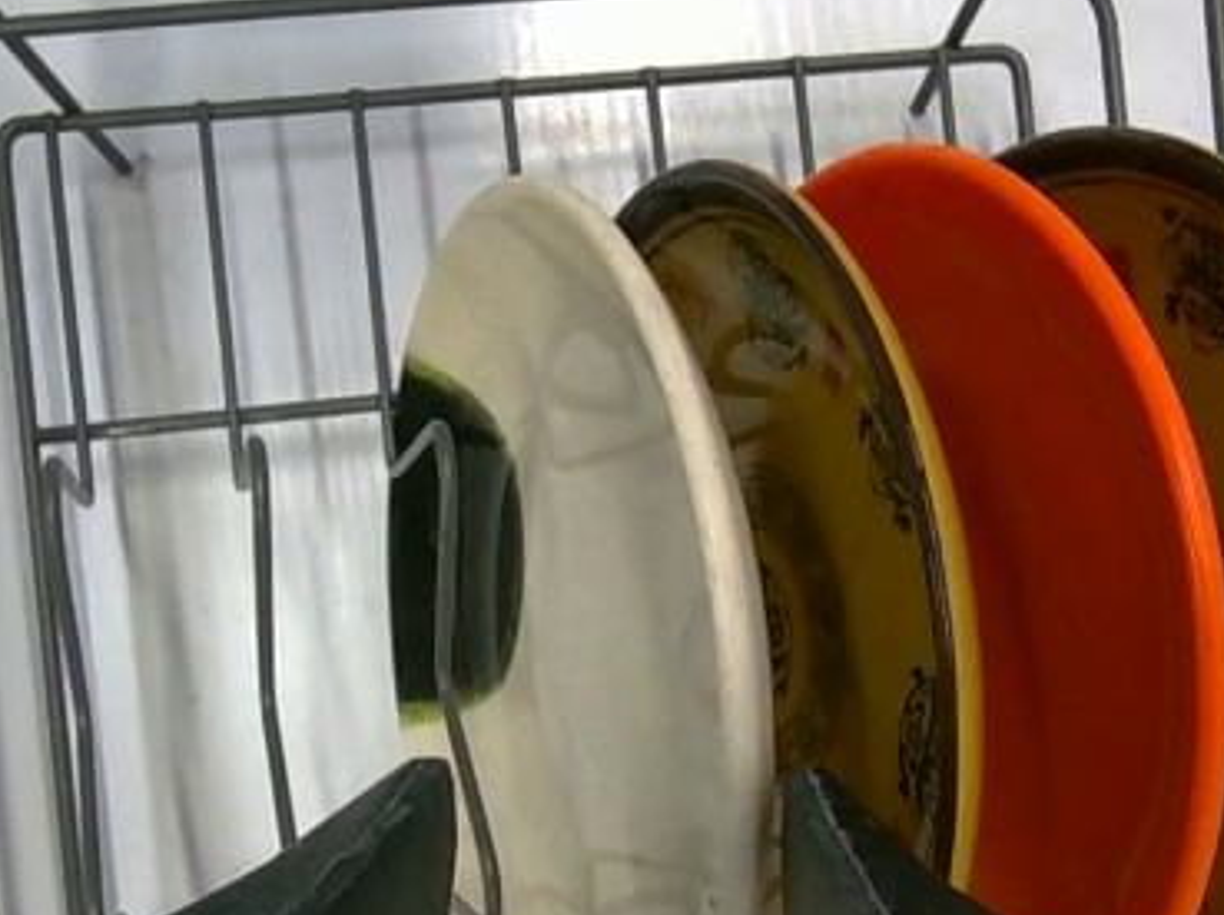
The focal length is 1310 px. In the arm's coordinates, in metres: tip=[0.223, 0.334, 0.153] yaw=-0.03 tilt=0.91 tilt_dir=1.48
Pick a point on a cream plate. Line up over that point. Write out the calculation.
Cream plate: at (615, 694)
Going straight down, the gripper lands at: (606, 778)
Error right in the picture ~ 0.001 m
Error up in the picture ~ 0.010 m
Picture right, in the arm's axes = (cos(yaw), sin(yaw)) = (cos(-0.03), sin(-0.03)) = (1.000, -0.030)
Picture up, in the arm's axes = (-sin(yaw), cos(yaw)) = (0.030, 1.000)
Move = error right * picture right + error up * picture up = 0.001 * (1.000, -0.030) + 0.010 * (0.030, 1.000) = (0.001, 0.010) m
New position = tip + move = (0.223, 0.334) + (0.001, 0.010) = (0.224, 0.344) m
Distance to move = sqrt(0.001**2 + 0.010**2) = 0.010 m
Already lined up (within 0.02 m)? 0.010 < 0.02, so yes
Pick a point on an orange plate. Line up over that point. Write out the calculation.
Orange plate: at (1049, 389)
Going straight down, the gripper lands at: (606, 778)
Error right in the picture ~ 0.056 m
Error up in the picture ~ 0.050 m
Picture right, in the arm's axes = (cos(yaw), sin(yaw)) = (cos(-0.03), sin(-0.03)) = (1.000, -0.030)
Picture up, in the arm's axes = (-sin(yaw), cos(yaw)) = (0.030, 1.000)
Move = error right * picture right + error up * picture up = 0.056 * (1.000, -0.030) + 0.050 * (0.030, 1.000) = (0.058, 0.048) m
New position = tip + move = (0.223, 0.334) + (0.058, 0.048) = (0.281, 0.382) m
Distance to move = sqrt(0.058**2 + 0.048**2) = 0.075 m
Already lined up (within 0.02 m)? 0.075 >= 0.02, so no
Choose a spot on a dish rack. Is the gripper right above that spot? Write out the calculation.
Dish rack: at (970, 87)
Going straight down, the gripper lands at: (606, 778)
Error right in the picture ~ 0.084 m
Error up in the picture ~ 0.145 m
Picture right, in the arm's axes = (cos(yaw), sin(yaw)) = (cos(-0.03), sin(-0.03)) = (1.000, -0.030)
Picture up, in the arm's axes = (-sin(yaw), cos(yaw)) = (0.030, 1.000)
Move = error right * picture right + error up * picture up = 0.084 * (1.000, -0.030) + 0.145 * (0.030, 1.000) = (0.088, 0.142) m
New position = tip + move = (0.223, 0.334) + (0.088, 0.142) = (0.311, 0.476) m
Distance to move = sqrt(0.088**2 + 0.142**2) = 0.167 m
Lined up (within 0.02 m)? 0.167 >= 0.02, so no
